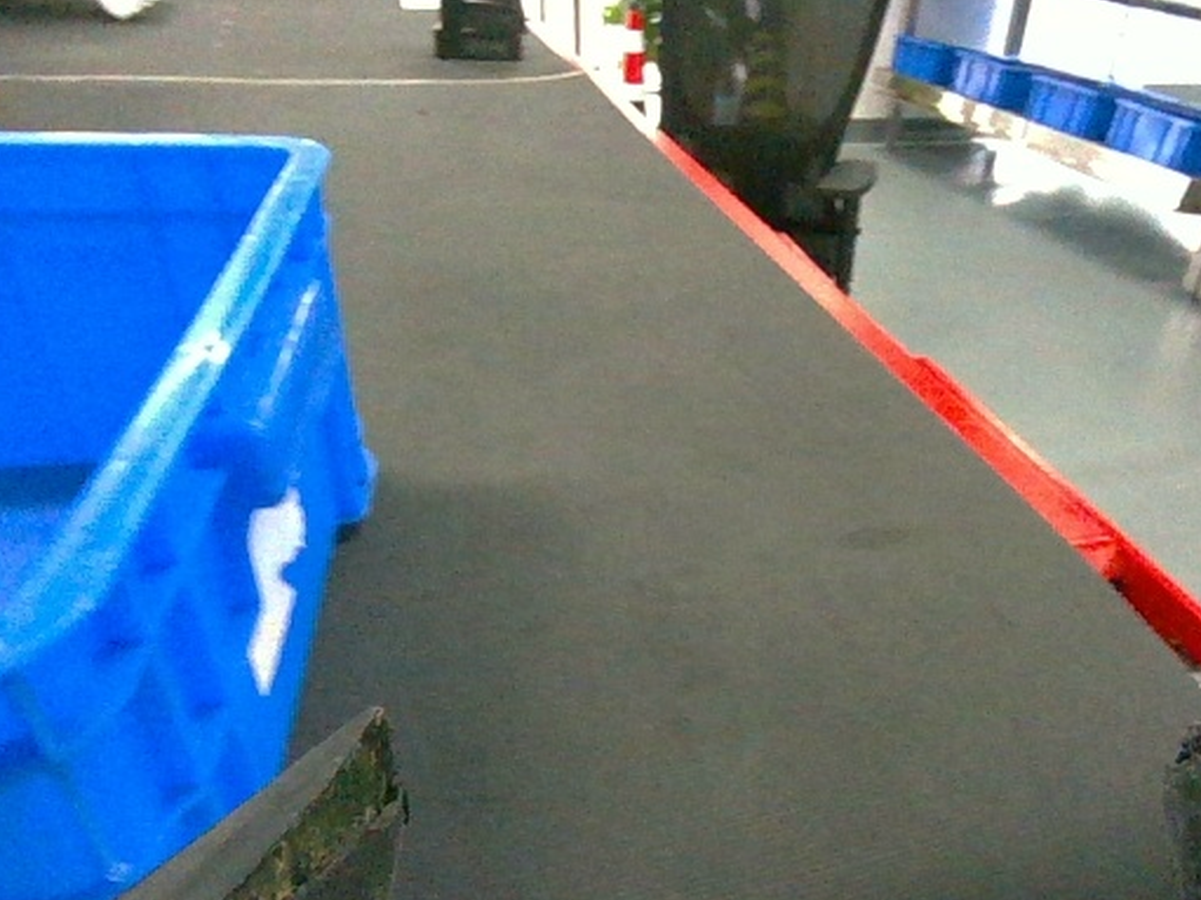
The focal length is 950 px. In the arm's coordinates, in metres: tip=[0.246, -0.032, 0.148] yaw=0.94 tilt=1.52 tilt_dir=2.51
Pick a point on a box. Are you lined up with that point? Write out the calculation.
Box: pixel (97, 534)
Going straight down, the gripper lands: below the picture
Offset right in the picture ≈ -0.136 m
Offset up in the picture ≈ 0.089 m
Picture right, in the arm's axes = (cos(yaw), sin(yaw)) = (cos(0.94), sin(0.94)) = (0.590, 0.808)
Picture up, in the arm's axes = (-sin(yaw), cos(yaw)) = (-0.808, 0.590)
Move = offset right · picture right + offset up · picture up = -0.136 · (0.590, 0.808) + 0.089 · (-0.808, 0.590) = (-0.152, -0.057) m
New position = tip + move = (0.246, -0.032) + (-0.152, -0.057) = (0.094, -0.089) m
Length of the move = √((-0.152)² + (-0.057)²) = 0.162 m
Lined up (within 0.02 m)? 0.162 ≥ 0.02, so no
